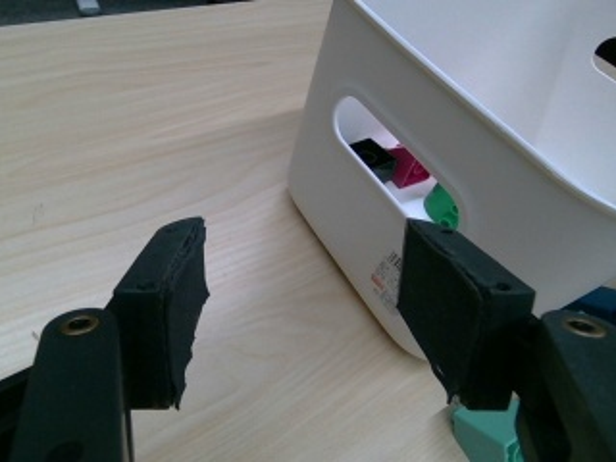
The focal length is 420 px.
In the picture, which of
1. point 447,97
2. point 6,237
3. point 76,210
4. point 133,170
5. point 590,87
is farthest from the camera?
point 590,87

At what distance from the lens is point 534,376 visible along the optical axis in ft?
0.235

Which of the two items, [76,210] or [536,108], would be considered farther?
[536,108]

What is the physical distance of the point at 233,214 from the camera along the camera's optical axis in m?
0.282

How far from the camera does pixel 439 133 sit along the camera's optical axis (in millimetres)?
166

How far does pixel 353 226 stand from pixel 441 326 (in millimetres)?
148

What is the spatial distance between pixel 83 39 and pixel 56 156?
14.7cm

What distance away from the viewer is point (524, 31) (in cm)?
34.0

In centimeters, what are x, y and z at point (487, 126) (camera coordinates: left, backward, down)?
(-6.1, -14.8, -3.6)

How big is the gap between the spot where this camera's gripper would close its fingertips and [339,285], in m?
0.159

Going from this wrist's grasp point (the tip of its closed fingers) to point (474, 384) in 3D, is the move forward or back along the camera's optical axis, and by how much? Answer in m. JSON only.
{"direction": "back", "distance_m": 0.035}

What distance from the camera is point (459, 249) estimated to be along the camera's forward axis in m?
0.089

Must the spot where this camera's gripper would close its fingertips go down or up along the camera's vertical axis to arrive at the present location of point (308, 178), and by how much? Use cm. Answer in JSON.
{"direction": "up", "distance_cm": 4.0}

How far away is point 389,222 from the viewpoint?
0.207 metres

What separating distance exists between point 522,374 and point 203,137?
0.943ft

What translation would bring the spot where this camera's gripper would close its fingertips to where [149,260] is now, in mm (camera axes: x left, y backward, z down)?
(30, 34, -2)

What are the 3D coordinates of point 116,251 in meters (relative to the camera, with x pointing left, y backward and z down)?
(0.116, -0.243, 0.012)

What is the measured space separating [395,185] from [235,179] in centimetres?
12.3

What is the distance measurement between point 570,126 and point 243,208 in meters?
0.280

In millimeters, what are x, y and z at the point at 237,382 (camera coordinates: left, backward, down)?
(37, -218, 80)

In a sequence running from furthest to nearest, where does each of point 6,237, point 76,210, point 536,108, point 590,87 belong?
1. point 536,108
2. point 590,87
3. point 76,210
4. point 6,237

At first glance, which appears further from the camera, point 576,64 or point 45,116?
point 576,64

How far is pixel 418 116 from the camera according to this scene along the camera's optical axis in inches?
6.73

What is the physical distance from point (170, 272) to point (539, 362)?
0.212 feet

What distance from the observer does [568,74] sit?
0.353m

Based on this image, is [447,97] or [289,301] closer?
[447,97]

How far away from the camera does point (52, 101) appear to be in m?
0.301
